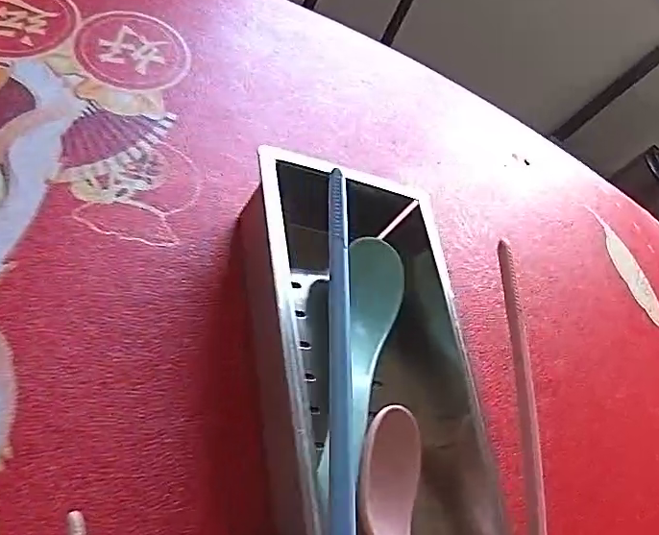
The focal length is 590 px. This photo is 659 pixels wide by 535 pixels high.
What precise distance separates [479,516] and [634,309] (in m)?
0.34

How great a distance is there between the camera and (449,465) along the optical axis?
0.831 ft

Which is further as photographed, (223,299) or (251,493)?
(223,299)

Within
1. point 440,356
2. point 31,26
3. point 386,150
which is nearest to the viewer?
point 440,356

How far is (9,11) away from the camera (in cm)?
29.9

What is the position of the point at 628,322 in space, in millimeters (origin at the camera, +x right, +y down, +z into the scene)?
(260, 37, 470)

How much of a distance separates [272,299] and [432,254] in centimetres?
9.4

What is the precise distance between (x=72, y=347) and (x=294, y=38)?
30.0 centimetres

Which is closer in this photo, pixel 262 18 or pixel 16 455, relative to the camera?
pixel 16 455

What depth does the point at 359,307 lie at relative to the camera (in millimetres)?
282

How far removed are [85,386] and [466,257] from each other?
0.25 meters

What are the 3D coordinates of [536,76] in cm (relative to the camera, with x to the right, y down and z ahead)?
(48.6, -48.3, 132.5)

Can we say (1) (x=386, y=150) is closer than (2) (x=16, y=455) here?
No

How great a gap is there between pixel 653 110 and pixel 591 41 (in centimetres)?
29.7

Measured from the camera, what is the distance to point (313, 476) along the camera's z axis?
0.19m

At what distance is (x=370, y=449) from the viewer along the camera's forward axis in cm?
23.0

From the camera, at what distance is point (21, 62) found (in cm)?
28.1

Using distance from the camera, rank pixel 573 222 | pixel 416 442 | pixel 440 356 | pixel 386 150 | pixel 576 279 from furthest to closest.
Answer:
1. pixel 573 222
2. pixel 576 279
3. pixel 386 150
4. pixel 440 356
5. pixel 416 442

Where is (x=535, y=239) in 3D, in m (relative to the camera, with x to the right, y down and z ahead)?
(0.160, -0.027, 0.446)

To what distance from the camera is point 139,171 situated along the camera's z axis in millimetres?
280

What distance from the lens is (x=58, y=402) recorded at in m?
0.20

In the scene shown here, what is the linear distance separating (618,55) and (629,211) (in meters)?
0.86

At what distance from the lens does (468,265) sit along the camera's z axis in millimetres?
376
